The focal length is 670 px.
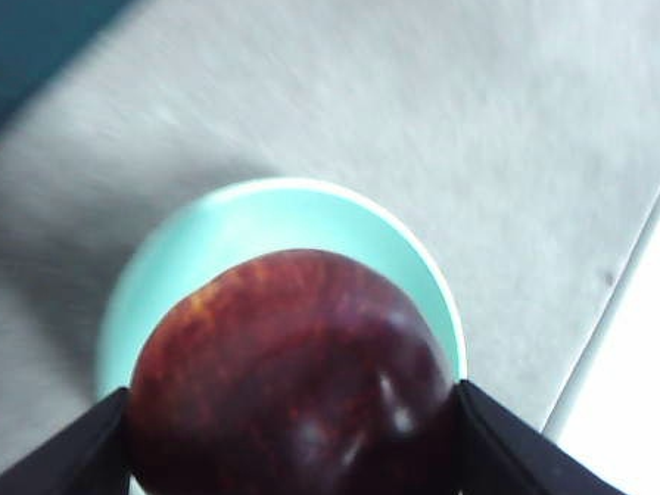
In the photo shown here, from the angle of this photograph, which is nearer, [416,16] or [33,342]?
[33,342]

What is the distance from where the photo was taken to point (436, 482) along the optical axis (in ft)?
0.34

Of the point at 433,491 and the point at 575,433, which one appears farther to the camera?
the point at 575,433

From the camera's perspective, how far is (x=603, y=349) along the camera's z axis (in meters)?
0.33

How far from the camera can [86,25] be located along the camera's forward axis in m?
0.27

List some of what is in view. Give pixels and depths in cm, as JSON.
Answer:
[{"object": "teal bowl", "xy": [257, 218], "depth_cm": 24.4}]

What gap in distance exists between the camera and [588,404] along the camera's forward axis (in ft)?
1.04

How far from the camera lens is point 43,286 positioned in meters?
0.24

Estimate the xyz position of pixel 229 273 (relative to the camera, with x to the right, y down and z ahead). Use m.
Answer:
(-0.017, 0.004, 0.114)

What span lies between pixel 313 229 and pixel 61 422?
0.12 meters

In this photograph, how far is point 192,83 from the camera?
0.927 feet

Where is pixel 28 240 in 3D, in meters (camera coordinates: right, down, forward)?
(-0.113, -0.002, 0.246)

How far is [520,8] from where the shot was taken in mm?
355

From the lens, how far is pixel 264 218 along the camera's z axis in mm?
245

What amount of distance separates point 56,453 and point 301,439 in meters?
0.04

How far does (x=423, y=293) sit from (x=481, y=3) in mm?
181

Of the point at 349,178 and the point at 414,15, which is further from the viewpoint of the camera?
the point at 414,15

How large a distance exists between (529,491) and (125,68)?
0.24 m
